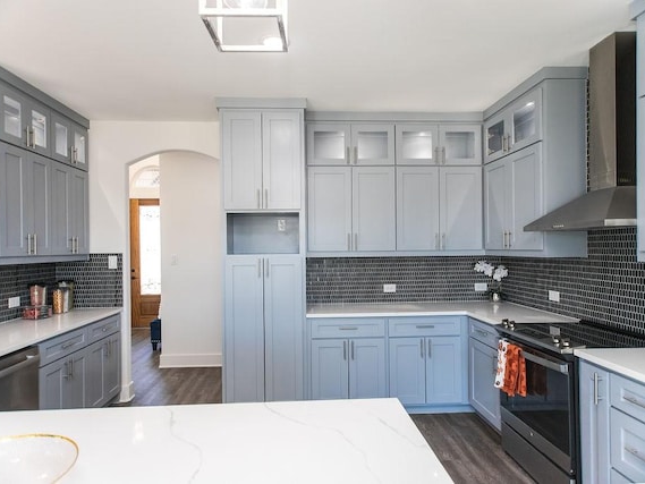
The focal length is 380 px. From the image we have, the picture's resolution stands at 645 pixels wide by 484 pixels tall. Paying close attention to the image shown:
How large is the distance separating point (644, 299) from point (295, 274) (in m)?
2.36

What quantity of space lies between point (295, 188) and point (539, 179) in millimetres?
1860

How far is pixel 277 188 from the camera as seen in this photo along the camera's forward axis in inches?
125

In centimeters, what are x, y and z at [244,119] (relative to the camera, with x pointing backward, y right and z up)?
(-316, -66, 103)

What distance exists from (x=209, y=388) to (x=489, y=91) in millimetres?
3883

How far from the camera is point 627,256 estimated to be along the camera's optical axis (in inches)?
96.7

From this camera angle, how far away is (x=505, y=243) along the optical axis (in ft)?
10.7

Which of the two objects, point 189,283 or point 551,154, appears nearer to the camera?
point 551,154

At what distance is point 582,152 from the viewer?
2.75 metres

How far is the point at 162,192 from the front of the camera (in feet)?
15.7

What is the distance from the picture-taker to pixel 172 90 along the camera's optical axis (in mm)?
2904

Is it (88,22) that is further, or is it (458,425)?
(458,425)

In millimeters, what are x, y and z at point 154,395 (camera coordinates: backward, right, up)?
(-3758, -1689, -1538)

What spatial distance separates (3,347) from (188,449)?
6.14ft

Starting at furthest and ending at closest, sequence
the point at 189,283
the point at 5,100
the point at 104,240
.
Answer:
the point at 189,283 > the point at 104,240 > the point at 5,100

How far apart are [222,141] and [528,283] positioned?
299 centimetres

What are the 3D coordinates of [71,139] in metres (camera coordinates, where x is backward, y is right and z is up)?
(-3.33, -2.24, 0.91)

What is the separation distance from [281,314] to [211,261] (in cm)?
199

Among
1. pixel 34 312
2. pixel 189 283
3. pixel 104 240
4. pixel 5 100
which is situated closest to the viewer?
pixel 5 100

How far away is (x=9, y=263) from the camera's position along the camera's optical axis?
256cm

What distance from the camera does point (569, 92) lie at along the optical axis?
2.76 meters

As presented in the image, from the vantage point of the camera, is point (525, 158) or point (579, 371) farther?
point (525, 158)

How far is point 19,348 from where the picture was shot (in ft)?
7.42
